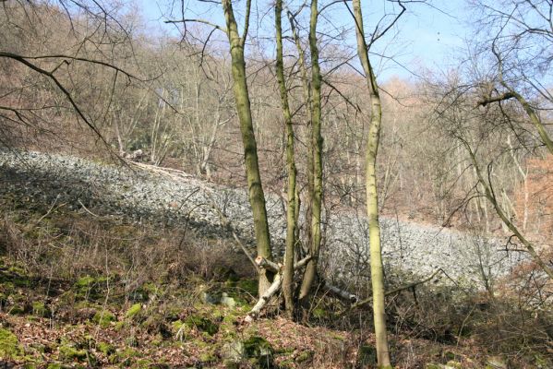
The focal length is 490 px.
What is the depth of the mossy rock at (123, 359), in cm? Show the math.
Opposite edges: (112, 356), (137, 356)
Actual size ≈ 22.6 cm
Size in the image = 137 − 112 = 25 px
Distance from the camera = focal length × actual size / size in the image = 490 × 22.6 / 25 = 443.0 cm
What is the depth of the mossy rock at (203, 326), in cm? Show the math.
Opposite edges: (185, 318), (218, 330)
Actual size ≈ 38.3 cm
Size in the image = √((218 − 185)² + (330 − 318)²) = 35 px
Distance from the camera = focal length × actual size / size in the image = 490 × 38.3 / 35 = 536.2 cm
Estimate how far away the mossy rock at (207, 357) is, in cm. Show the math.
Opposite edges: (201, 358), (217, 353)
Actual size ≈ 16.3 cm
Size in the image = √((217 − 201)² + (358 − 353)²) = 17 px
Distance from the camera = focal length × actual size / size in the image = 490 × 16.3 / 17 = 469.8 cm
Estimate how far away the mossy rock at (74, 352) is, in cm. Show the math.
Opposite edges: (59, 351), (89, 355)
Actual size ≈ 26.5 cm
Size in the image = √((89 − 59)² + (355 − 351)²) = 30 px
Distance from the camera = focal length × actual size / size in the image = 490 × 26.5 / 30 = 432.8 cm
